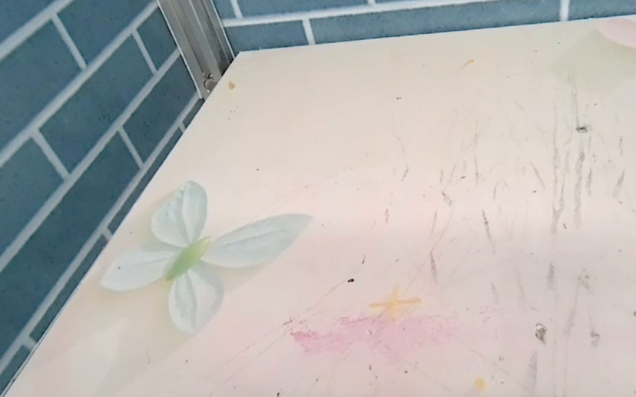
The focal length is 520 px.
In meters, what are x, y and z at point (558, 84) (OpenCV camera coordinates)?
(0.156, -0.067, 0.323)

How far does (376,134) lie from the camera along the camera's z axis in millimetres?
338

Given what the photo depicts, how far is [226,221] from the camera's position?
31.6 centimetres

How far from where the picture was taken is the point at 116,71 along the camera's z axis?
428mm

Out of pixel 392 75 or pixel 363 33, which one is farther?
pixel 363 33

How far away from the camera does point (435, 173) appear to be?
0.295 m

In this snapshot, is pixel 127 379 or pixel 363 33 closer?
pixel 127 379

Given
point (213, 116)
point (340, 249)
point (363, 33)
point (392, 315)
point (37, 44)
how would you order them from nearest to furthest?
point (392, 315) < point (340, 249) < point (37, 44) < point (213, 116) < point (363, 33)

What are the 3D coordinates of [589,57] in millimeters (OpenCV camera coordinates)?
(183, -87, 335)

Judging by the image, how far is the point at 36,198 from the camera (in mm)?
358

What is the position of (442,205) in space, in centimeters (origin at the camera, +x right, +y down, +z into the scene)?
(6.8, 0.5, 27.6)

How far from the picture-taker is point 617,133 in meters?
0.276

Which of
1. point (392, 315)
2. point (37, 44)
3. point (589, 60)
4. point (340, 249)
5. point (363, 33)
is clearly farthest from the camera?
point (363, 33)

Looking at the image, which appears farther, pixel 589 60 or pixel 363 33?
pixel 363 33

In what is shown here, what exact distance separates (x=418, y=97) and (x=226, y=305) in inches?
7.27

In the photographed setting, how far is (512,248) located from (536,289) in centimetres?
2.6

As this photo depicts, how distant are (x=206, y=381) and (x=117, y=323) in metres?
0.069

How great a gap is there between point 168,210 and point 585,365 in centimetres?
25.4

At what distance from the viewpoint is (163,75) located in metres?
0.477

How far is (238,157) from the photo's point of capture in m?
0.360

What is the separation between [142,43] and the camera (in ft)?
1.491

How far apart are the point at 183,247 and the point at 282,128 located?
109 millimetres

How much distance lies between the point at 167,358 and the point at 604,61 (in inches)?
12.27
